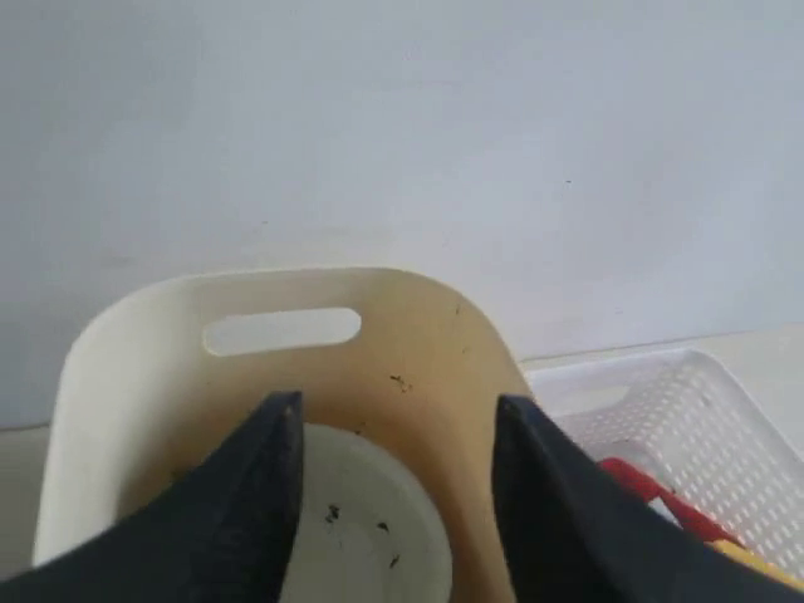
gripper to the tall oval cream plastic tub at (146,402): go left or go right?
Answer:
left
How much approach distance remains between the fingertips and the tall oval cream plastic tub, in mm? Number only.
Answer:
145
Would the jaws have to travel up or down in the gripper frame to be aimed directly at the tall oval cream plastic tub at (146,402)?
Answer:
down
